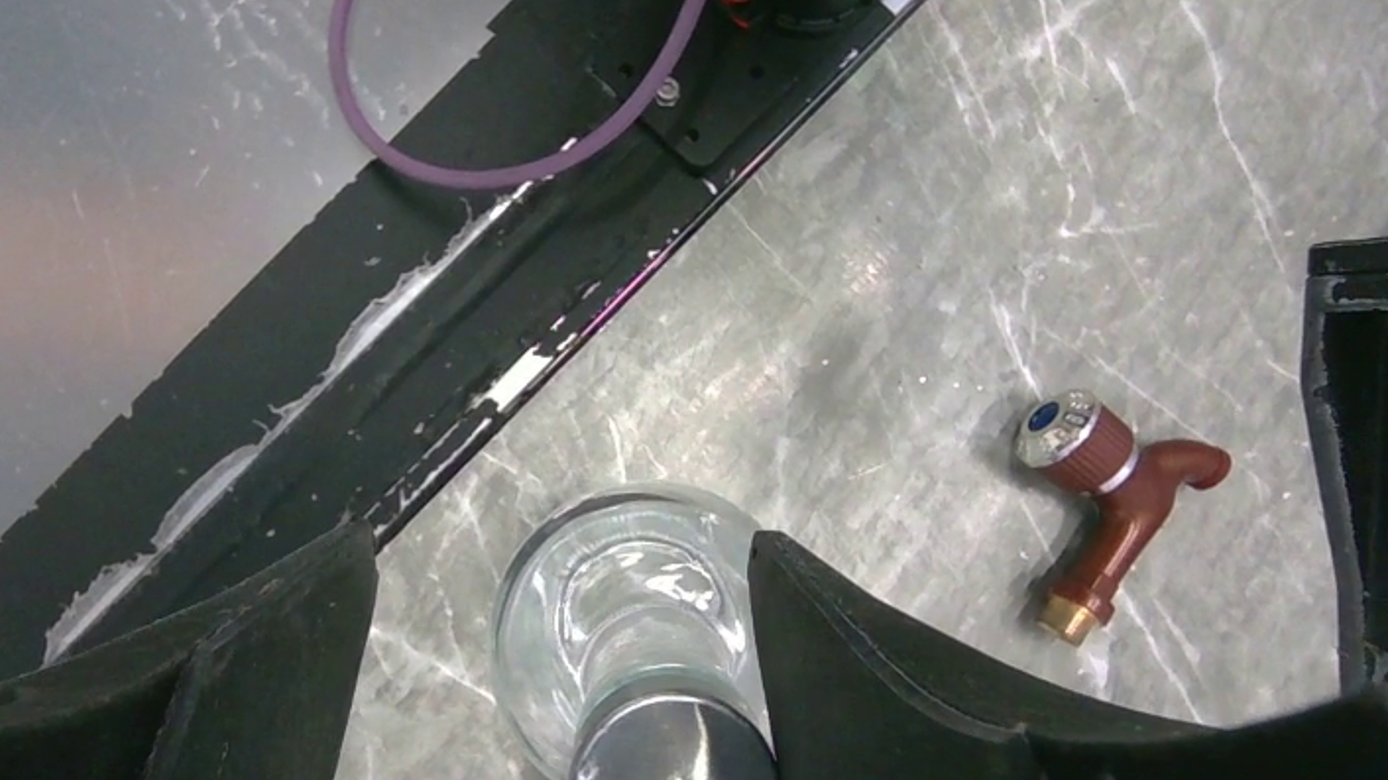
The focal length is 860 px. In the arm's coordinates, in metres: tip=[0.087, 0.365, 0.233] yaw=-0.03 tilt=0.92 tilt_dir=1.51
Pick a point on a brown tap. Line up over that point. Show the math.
Brown tap: pixel (1074, 441)
Going straight down, the gripper lands at: (561, 508)
Offset right in the picture ~ 0.207 m
Offset up in the picture ~ 0.028 m
Picture right, in the arm's axes = (cos(yaw), sin(yaw)) = (cos(-0.03), sin(-0.03)) = (1.000, -0.030)
Picture up, in the arm's axes = (-sin(yaw), cos(yaw)) = (0.030, 1.000)
Move = offset right * picture right + offset up * picture up = 0.207 * (1.000, -0.030) + 0.028 * (0.030, 1.000) = (0.208, 0.022) m
New position = tip + move = (0.087, 0.365) + (0.208, 0.022) = (0.295, 0.387) m
Length of the move = sqrt(0.208**2 + 0.022**2) = 0.209 m
Lined up before the move (within 0.02 m)? 0.209 >= 0.02, so no
